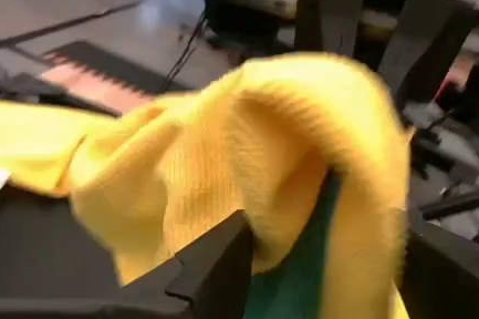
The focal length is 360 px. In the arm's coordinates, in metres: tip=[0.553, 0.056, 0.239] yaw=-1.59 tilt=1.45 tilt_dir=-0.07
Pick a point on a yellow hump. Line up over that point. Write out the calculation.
Yellow hump: at (292, 132)
Going straight down, the gripper lands at: (317, 231)
Offset right in the picture ≈ -0.021 m
Offset up in the picture ≈ -0.004 m
Picture right, in the arm's axes = (cos(yaw), sin(yaw)) = (cos(-1.59), sin(-1.59)) = (-0.019, -1.000)
Picture up, in the arm's axes = (-sin(yaw), cos(yaw)) = (1.000, -0.019)
Move = offset right × picture right + offset up × picture up = -0.021 × (-0.019, -1.000) + (-0.004) × (1.000, -0.019) = (-0.004, 0.021) m
Target = tip + move = (0.553, 0.056) + (-0.004, 0.021) = (0.549, 0.077) m
Length of the move = √((-0.004)² + 0.021²) = 0.021 m
Lined up already (within 0.02 m)? 0.021 ≥ 0.02, so no
